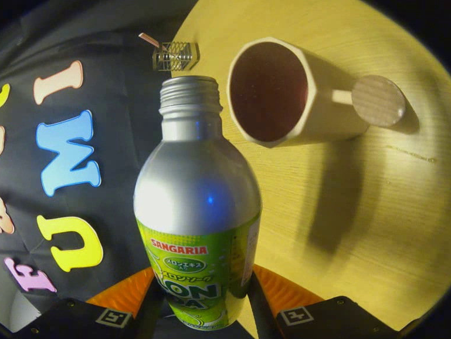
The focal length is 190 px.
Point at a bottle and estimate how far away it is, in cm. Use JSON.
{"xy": [196, 187], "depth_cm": 7.4}
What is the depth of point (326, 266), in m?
0.19
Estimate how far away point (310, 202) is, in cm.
20.9
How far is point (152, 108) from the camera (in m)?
0.66
